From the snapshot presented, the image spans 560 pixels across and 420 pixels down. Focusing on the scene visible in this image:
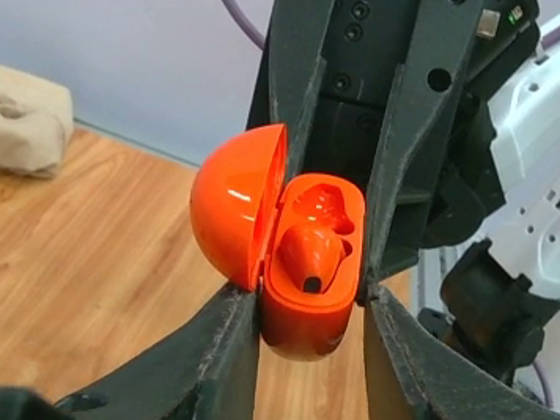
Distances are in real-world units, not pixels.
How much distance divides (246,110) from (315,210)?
2.255ft

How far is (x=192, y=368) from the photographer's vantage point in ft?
0.291

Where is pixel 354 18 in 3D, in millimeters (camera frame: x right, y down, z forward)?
(26, -67, 215)

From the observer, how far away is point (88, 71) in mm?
829

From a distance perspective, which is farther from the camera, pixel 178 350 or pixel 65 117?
pixel 65 117

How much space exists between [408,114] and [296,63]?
3.8 centimetres

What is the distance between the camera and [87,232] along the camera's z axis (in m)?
0.602

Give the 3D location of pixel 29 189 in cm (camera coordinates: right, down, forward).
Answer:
(-25.1, -2.0, 62.9)

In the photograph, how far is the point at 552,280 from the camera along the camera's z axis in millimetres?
461

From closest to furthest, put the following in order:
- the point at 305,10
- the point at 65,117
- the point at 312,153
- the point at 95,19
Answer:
the point at 305,10, the point at 312,153, the point at 65,117, the point at 95,19

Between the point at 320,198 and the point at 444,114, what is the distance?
0.078 m

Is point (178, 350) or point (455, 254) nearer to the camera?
point (178, 350)

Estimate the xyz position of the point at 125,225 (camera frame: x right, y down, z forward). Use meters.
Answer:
(-0.156, 0.016, 0.629)

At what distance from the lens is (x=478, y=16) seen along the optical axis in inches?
7.75

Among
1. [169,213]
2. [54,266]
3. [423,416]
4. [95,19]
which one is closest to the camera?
[423,416]

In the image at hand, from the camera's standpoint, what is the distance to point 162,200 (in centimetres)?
68.3

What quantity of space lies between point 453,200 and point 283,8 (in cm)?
16.2

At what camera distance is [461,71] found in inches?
7.80

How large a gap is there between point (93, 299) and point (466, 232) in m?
0.333

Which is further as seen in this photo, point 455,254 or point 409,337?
point 455,254

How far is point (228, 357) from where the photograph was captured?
9.3 cm

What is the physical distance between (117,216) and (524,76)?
0.430m

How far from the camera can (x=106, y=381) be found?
0.085m
